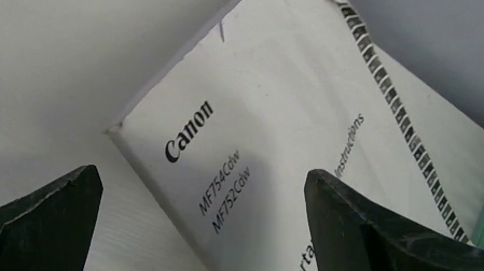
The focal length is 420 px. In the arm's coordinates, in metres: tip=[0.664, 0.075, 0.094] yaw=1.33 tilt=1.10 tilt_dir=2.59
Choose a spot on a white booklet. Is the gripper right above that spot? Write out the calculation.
White booklet: pixel (284, 137)
Spot straight below the gripper: (200, 177)
Gap right in the image ≈ 0.045 m
Gap up in the image ≈ 0.017 m
Image right, in the arm's axes = (cos(yaw), sin(yaw)) = (cos(1.33), sin(1.33)) = (0.238, 0.971)
Image up, in the arm's axes = (-sin(yaw), cos(yaw)) = (-0.971, 0.238)
Move = gap right × image right + gap up × image up = 0.045 × (0.238, 0.971) + 0.017 × (-0.971, 0.238) = (-0.006, 0.048) m
New position = tip + move = (0.664, 0.075) + (-0.006, 0.048) = (0.658, 0.123) m
Length of the move = √((-0.006)² + 0.048²) = 0.048 m
Lined up (within 0.02 m)? 0.048 ≥ 0.02, so no
